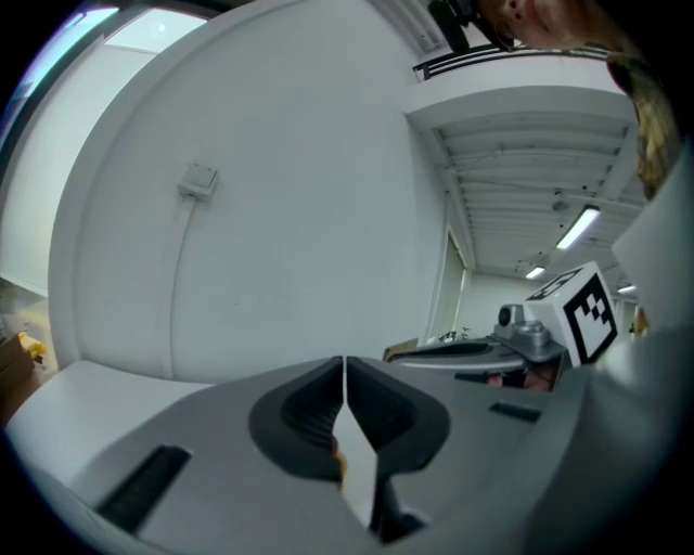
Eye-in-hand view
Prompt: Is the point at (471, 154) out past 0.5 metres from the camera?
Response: Yep

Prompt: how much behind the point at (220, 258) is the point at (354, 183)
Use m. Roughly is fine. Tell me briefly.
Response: Roughly 0.29 metres farther from the camera.

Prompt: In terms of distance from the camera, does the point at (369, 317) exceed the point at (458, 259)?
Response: Nope

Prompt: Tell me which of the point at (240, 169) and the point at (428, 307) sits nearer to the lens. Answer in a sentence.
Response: Pretty sure it's the point at (240, 169).

